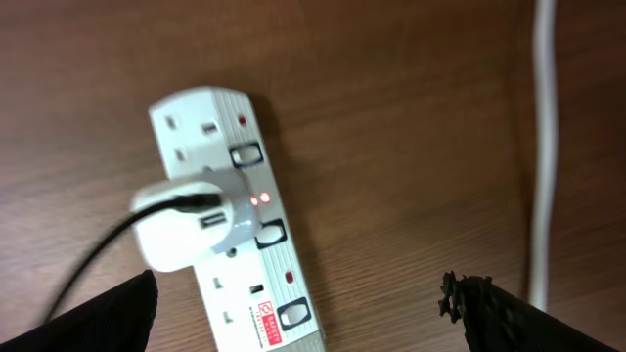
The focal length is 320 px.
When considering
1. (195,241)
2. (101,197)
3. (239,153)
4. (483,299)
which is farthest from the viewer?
(101,197)

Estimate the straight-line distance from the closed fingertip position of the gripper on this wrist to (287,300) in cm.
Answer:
12.1

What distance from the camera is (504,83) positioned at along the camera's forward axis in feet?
0.806

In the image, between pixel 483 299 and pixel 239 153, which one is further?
pixel 239 153

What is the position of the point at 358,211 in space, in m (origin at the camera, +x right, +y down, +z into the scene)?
(0.035, 0.027, 0.232)

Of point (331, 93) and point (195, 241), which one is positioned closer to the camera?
point (195, 241)

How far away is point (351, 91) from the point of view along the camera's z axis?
241 millimetres

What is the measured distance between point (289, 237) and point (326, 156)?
6.5 cm

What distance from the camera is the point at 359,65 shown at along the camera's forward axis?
0.798ft

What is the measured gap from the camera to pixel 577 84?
24.8cm

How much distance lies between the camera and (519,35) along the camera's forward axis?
24.9 cm

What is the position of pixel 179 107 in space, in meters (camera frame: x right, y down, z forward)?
(-0.087, -0.045, 0.210)

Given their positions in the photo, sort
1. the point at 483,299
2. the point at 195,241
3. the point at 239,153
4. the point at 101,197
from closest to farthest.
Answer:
the point at 483,299 < the point at 195,241 < the point at 239,153 < the point at 101,197

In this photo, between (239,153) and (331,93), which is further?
(331,93)

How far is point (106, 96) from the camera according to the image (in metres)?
0.236

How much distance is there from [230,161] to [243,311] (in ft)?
0.316

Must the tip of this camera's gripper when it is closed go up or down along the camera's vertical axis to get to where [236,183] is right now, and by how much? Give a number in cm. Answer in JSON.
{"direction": "up", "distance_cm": 3.0}

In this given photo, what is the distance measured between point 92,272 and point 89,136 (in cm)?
9.9

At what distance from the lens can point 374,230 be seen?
0.232 m

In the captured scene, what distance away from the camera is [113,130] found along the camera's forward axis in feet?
0.767

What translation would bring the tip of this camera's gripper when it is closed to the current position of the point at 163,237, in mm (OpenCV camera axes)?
(-80, -1, 79)

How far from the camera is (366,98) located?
24.1 centimetres

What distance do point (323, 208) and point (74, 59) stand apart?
0.717 ft

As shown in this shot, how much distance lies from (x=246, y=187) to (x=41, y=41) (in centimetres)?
20.7

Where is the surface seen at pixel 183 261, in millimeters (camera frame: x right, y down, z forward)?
(-70, 48, 175)

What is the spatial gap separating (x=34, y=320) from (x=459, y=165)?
0.326 metres

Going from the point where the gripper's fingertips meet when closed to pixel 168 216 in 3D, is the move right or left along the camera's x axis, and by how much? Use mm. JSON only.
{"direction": "left", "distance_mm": 77}
